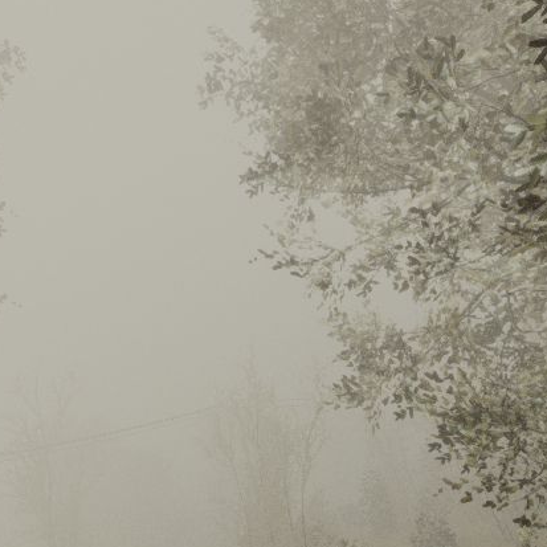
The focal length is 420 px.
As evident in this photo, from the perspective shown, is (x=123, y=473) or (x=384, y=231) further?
(x=123, y=473)

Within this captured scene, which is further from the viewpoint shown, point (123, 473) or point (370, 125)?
point (123, 473)

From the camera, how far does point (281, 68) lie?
307 inches

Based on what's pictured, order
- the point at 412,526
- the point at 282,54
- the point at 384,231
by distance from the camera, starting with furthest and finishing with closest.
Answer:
the point at 412,526
the point at 282,54
the point at 384,231

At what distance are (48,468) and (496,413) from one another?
27526 millimetres

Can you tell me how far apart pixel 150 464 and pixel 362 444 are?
31129 mm

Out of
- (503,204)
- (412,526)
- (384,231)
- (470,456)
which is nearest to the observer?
(503,204)

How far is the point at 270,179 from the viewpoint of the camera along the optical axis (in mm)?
7231

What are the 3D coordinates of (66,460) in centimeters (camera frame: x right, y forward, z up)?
(-1362, 2617, -1227)

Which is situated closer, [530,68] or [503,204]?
[503,204]

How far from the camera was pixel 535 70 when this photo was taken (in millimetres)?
4711

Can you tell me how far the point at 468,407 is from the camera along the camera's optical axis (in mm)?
6783

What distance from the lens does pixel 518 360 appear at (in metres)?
9.75

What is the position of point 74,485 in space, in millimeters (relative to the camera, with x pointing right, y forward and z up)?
(-13040, 26028, -13859)
